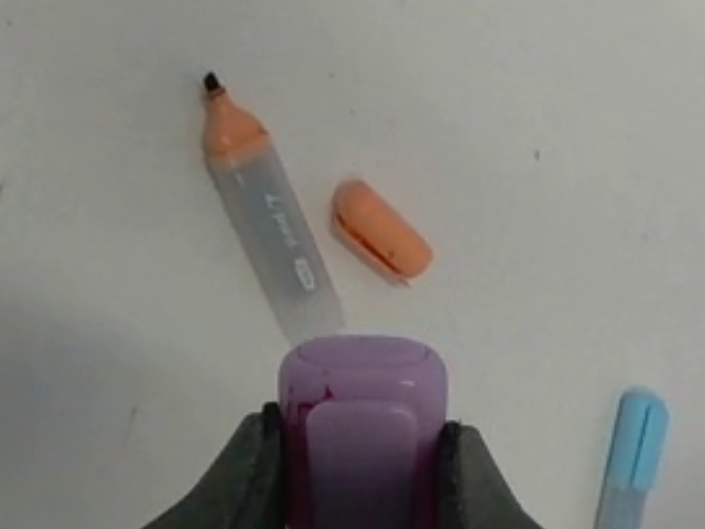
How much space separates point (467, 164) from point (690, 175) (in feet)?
0.468

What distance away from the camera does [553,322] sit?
455 mm

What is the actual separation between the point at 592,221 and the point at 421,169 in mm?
101

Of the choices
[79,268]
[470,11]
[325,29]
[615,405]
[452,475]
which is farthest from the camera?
[615,405]

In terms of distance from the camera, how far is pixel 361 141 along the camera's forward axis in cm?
39.2

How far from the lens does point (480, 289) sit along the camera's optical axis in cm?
43.1

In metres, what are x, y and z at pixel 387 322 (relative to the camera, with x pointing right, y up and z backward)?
(0.014, -0.024, -0.406)

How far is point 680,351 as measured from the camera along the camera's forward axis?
1.655 feet

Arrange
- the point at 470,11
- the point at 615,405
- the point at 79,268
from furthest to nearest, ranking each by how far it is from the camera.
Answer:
the point at 615,405
the point at 470,11
the point at 79,268

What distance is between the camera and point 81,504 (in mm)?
344

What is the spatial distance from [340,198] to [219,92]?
61mm

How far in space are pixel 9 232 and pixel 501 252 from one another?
0.204 m

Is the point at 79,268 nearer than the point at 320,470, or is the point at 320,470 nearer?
the point at 320,470

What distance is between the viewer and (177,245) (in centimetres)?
35.5

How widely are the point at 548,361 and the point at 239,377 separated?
154 mm

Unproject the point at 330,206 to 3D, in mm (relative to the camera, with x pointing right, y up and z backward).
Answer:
(-8, 22, -387)

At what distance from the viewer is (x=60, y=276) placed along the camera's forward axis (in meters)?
0.335

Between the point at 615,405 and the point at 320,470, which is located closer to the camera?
the point at 320,470

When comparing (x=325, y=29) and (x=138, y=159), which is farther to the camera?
(x=325, y=29)

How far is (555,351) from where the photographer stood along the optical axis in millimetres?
458

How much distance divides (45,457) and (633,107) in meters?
0.302

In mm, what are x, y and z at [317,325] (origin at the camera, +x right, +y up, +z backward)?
(-13, -23, -381)

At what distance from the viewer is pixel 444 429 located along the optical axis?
137 mm
